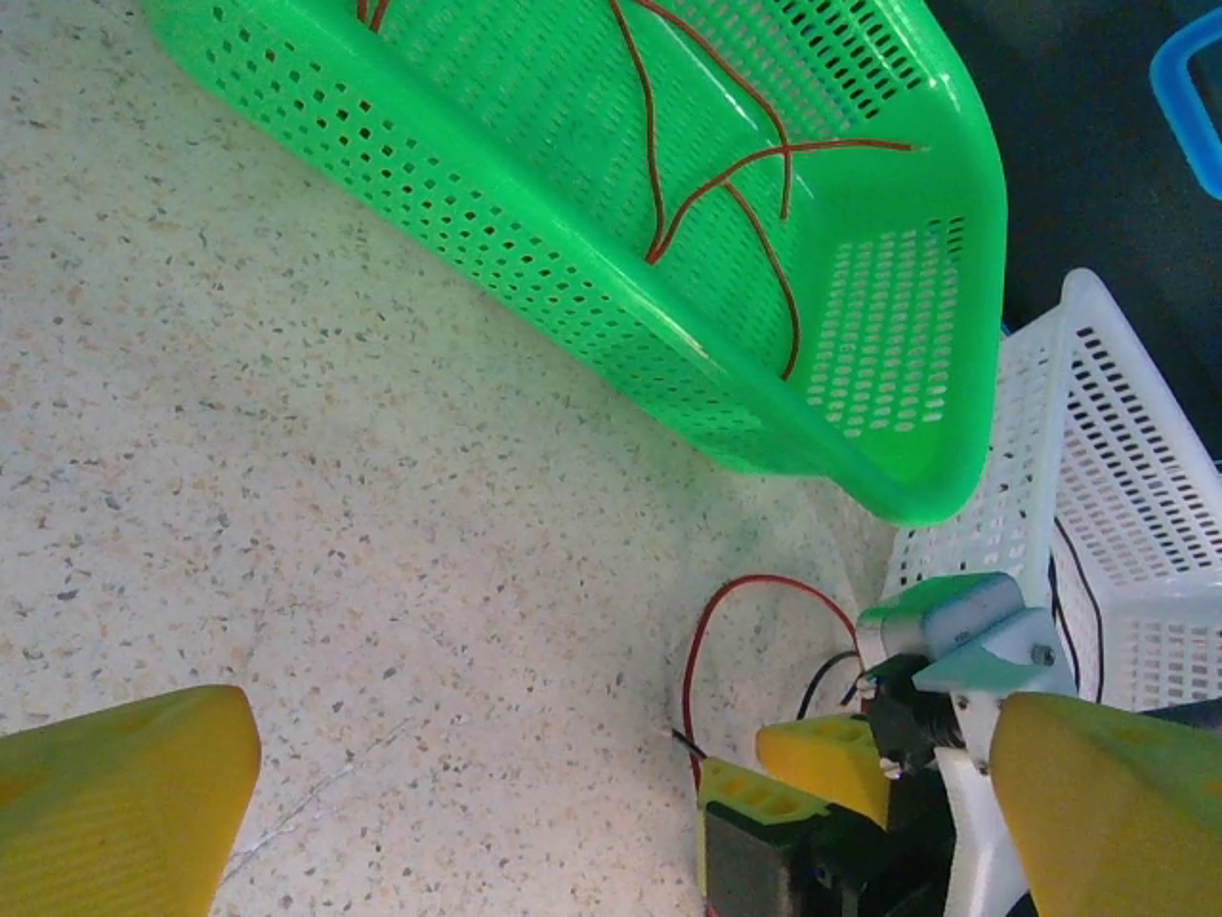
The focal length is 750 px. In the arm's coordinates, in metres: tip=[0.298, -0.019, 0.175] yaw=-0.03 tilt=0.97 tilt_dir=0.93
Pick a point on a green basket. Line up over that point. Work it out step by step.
Green basket: pixel (455, 163)
Spot straight below the gripper: (264, 689)
Gap right in the picture ≈ 0.005 m
Gap up in the picture ≈ 0.126 m
Picture right, in the arm's axes = (cos(yaw), sin(yaw)) = (cos(-0.03), sin(-0.03)) = (1.000, -0.030)
Picture up, in the arm's axes = (-sin(yaw), cos(yaw)) = (0.030, 1.000)
Move = gap right × picture right + gap up × picture up = 0.005 × (1.000, -0.030) + 0.126 × (0.030, 1.000) = (0.009, 0.126) m
Goal = tip + move = (0.298, -0.019) + (0.009, 0.126) = (0.307, 0.107) m
Length of the move = √(0.009² + 0.126²) = 0.126 m
Lined up before the move (within 0.02 m)? 0.126 ≥ 0.02, so no
